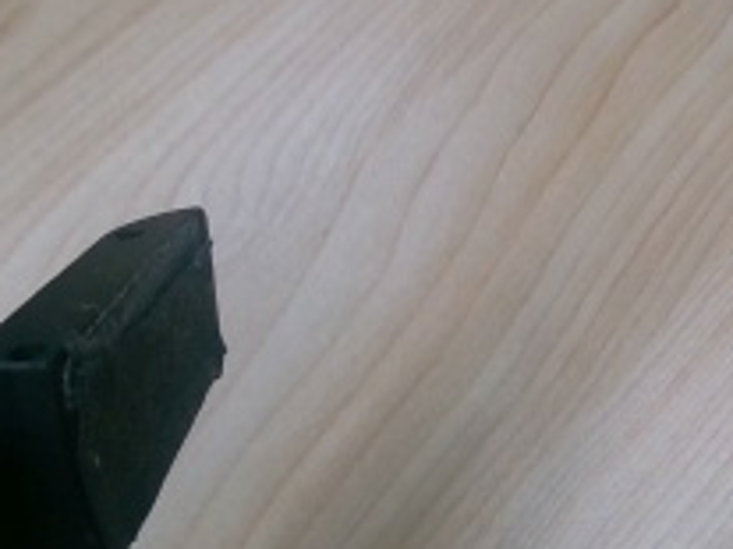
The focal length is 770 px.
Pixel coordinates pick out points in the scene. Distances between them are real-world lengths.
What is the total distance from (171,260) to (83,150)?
0.389 ft

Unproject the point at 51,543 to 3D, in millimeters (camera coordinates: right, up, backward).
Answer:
(-30, -25, -76)

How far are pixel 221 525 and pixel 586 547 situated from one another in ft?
0.259

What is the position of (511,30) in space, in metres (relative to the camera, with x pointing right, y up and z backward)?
(0.043, 0.072, -0.222)

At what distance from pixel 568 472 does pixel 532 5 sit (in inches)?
5.40

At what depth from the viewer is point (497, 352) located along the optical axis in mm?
183

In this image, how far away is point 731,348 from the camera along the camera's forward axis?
0.607ft

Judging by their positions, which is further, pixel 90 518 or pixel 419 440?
pixel 419 440

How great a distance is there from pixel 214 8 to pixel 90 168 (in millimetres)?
58

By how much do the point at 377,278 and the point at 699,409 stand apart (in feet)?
0.278

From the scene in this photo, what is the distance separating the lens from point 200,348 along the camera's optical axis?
0.102 m

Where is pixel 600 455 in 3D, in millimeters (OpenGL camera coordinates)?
(54, -42, -174)

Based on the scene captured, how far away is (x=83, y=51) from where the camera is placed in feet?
0.694

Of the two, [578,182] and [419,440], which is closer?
[419,440]

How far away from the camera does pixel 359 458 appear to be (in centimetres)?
17.2

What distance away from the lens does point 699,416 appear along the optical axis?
0.178 m

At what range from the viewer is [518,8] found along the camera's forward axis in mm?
225

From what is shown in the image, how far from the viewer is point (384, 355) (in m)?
0.182

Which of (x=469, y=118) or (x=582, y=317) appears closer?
(x=582, y=317)

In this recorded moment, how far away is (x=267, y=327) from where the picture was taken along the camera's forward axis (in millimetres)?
184

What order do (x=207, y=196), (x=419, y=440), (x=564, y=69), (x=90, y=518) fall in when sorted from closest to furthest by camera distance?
1. (x=90, y=518)
2. (x=419, y=440)
3. (x=207, y=196)
4. (x=564, y=69)

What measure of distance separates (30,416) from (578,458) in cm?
13.2

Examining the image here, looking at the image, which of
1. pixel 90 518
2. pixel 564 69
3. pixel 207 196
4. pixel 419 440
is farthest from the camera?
pixel 564 69
